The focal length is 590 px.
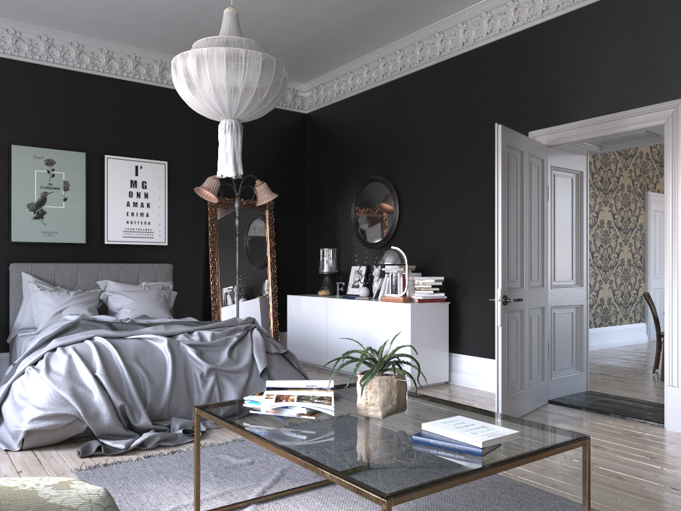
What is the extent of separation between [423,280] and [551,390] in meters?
1.65

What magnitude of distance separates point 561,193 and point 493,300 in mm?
1669

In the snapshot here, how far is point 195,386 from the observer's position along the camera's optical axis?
471cm

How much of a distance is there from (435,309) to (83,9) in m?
4.79

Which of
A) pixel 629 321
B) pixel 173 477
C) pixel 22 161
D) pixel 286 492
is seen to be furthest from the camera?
pixel 629 321

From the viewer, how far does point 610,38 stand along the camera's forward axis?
4.94 m

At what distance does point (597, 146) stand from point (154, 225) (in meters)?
5.08

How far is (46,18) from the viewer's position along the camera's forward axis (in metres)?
6.31

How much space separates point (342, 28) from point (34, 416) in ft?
16.2

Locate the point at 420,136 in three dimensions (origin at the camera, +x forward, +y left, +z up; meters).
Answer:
(6.77, -0.92, 1.51)

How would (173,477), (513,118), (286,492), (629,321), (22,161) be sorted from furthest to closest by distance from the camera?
(629,321), (22,161), (513,118), (173,477), (286,492)

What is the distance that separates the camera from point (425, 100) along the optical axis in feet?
22.0

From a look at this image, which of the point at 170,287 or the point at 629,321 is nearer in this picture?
the point at 170,287

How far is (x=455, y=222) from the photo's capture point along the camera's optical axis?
6.34m

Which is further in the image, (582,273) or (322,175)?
(322,175)

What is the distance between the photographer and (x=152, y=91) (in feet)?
24.1

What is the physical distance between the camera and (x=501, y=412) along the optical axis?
460 cm

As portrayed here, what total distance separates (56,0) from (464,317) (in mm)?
5229

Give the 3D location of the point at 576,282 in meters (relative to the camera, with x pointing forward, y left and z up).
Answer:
(5.82, -2.34, -0.15)

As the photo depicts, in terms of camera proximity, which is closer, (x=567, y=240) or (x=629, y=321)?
(x=567, y=240)

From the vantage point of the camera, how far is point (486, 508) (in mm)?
3040

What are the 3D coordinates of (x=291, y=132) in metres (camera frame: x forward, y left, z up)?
(8.55, 0.71, 1.96)

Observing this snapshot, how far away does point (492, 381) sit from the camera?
19.3 feet
